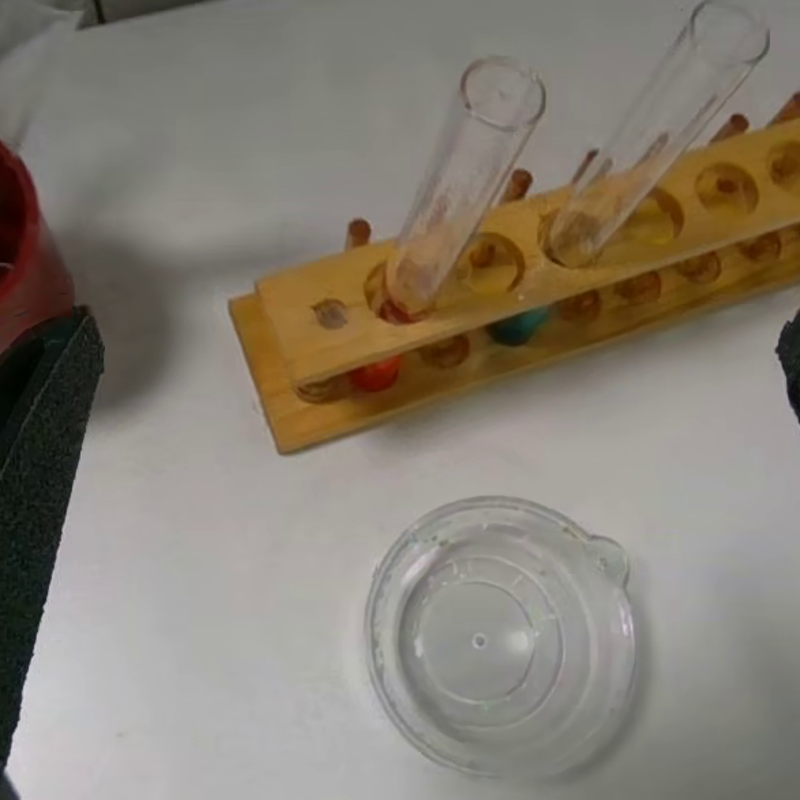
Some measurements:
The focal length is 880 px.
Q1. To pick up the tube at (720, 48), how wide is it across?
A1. 1.7 centimeters

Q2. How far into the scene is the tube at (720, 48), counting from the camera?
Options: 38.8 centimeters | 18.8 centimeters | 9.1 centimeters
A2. 18.8 centimeters

